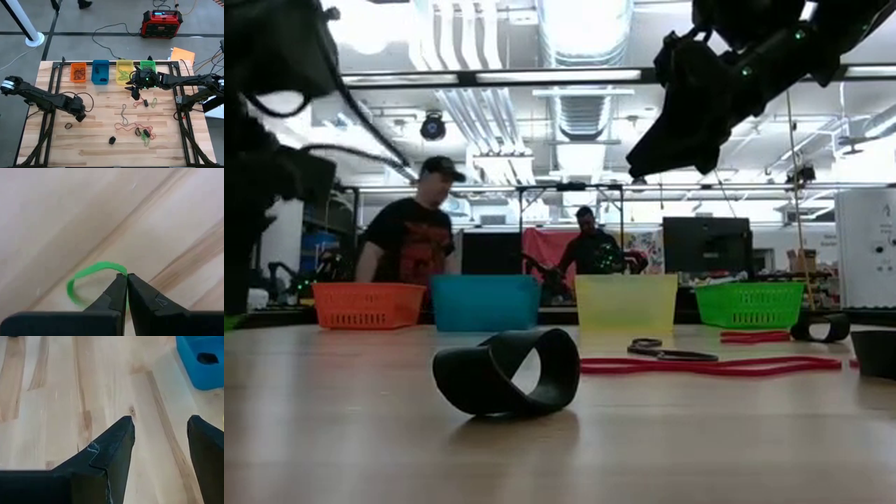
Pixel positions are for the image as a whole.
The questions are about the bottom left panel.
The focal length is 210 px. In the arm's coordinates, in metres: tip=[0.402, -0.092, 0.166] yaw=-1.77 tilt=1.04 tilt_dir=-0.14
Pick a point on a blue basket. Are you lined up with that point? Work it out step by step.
Blue basket: at (209, 373)
Where the gripper would land, going straight down: (166, 498)
Gap right in the image ≈ 0.067 m
Gap up in the image ≈ 0.140 m
Image right, in the arm's axes = (cos(yaw), sin(yaw)) = (cos(-1.77), sin(-1.77)) = (-0.198, -0.980)
Image up, in the arm's axes = (-sin(yaw), cos(yaw)) = (0.980, -0.198)
Move = gap right · image right + gap up · image up = 0.067 · (-0.198, -0.980) + 0.140 · (0.980, -0.198) = (0.124, -0.093) m
New position = tip + move = (0.402, -0.092) + (0.124, -0.093) = (0.526, -0.185) m
Distance to move = √(0.124² + (-0.093)²) = 0.155 m
Lined up (within 0.02 m)? 0.155 ≥ 0.02, so no
